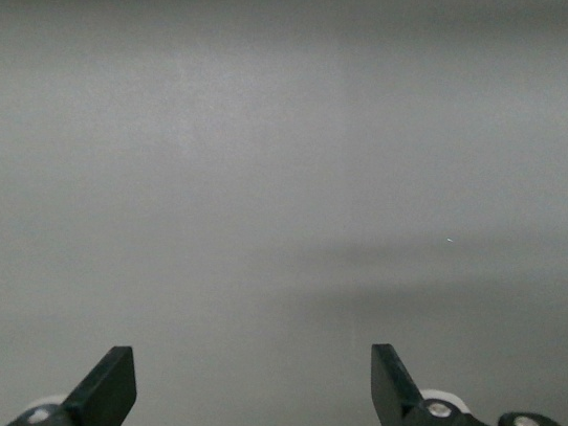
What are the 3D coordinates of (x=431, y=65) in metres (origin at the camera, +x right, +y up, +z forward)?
(0.189, 0.190, 0.524)

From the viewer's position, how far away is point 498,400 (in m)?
0.586

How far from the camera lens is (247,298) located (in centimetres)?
56.9

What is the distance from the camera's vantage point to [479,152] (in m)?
0.538

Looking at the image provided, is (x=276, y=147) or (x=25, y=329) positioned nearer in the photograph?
(x=276, y=147)

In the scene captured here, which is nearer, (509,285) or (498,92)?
(498,92)

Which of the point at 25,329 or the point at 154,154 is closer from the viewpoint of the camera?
the point at 154,154

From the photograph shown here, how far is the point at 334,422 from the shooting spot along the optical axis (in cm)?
59.3

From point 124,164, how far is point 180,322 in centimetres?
23.4

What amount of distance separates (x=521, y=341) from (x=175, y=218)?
1.697 feet

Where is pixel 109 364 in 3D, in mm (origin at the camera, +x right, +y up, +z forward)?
(-58, -50, 132)

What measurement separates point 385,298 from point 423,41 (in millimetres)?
345

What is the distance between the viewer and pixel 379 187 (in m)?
0.546

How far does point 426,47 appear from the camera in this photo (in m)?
0.521

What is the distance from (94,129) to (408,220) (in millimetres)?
439

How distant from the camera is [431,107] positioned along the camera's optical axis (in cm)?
53.1

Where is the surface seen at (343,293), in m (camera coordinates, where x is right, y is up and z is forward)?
(0.083, -0.113, 0.566)

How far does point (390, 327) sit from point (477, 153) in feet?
0.869

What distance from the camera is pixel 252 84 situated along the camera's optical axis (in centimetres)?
53.0

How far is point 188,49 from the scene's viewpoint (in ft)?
1.723

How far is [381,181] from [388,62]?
0.154 meters
